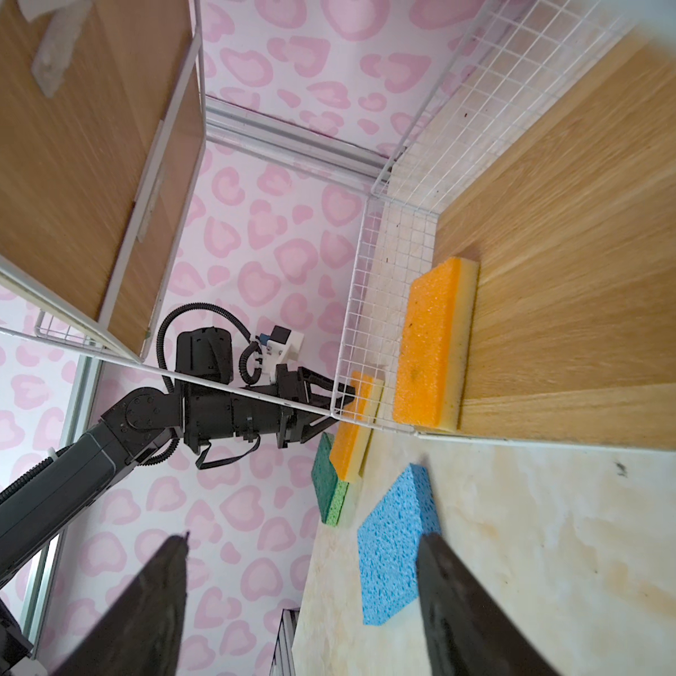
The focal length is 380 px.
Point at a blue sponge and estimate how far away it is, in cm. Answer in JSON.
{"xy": [401, 517], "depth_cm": 30.0}
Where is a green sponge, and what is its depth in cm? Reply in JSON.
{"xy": [330, 489], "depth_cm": 48.3}
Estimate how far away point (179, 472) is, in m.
0.632
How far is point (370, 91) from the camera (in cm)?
49.8
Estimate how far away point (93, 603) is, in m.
0.614
